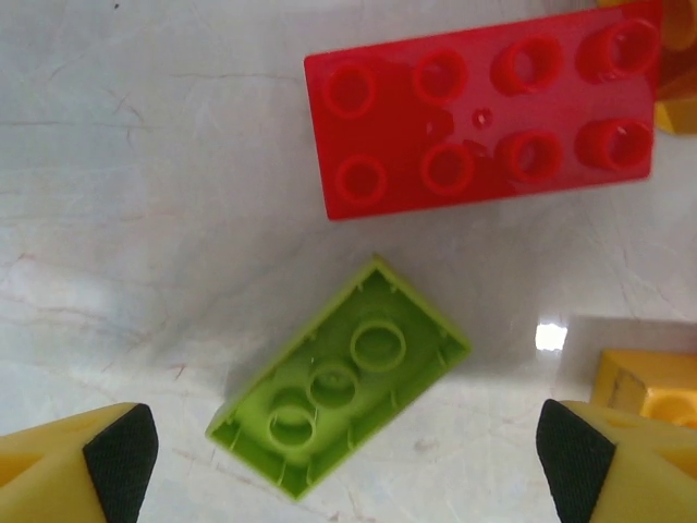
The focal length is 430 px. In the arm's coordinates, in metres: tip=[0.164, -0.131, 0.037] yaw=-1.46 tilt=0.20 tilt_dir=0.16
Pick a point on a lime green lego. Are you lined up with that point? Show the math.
Lime green lego: at (378, 345)
Going straight down, the gripper lands at: (345, 391)
Gap right in the image ≈ 0.007 m
Gap up in the image ≈ 0.012 m
Image right, in the arm's axes = (cos(yaw), sin(yaw)) = (cos(-1.46), sin(-1.46)) = (0.111, -0.994)
Image up, in the arm's axes = (-sin(yaw), cos(yaw)) = (0.994, 0.111)
Move = gap right × image right + gap up × image up = 0.007 × (0.111, -0.994) + 0.012 × (0.994, 0.111) = (0.013, -0.006) m
Target = tip + move = (0.164, -0.131) + (0.013, -0.006) = (0.177, -0.137) m
Distance to move = √(0.013² + (-0.006)²) = 0.014 m
Lined up (within 0.02 m)? 0.014 < 0.02, so yes
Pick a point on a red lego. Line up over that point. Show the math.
Red lego: at (536, 106)
Going straight down, the gripper lands at: (345, 391)
Gap right in the image ≈ 0.035 m
Gap up in the image ≈ 0.065 m
Image right, in the arm's axes = (cos(yaw), sin(yaw)) = (cos(-1.46), sin(-1.46)) = (0.111, -0.994)
Image up, in the arm's axes = (-sin(yaw), cos(yaw)) = (0.994, 0.111)
Move = gap right × image right + gap up × image up = 0.035 × (0.111, -0.994) + 0.065 × (0.994, 0.111) = (0.068, -0.028) m
Target = tip + move = (0.164, -0.131) + (0.068, -0.028) = (0.232, -0.159) m
Distance to move = √(0.068² + (-0.028)²) = 0.074 m
Lined up before the move (within 0.02 m)? 0.074 ≥ 0.02, so no
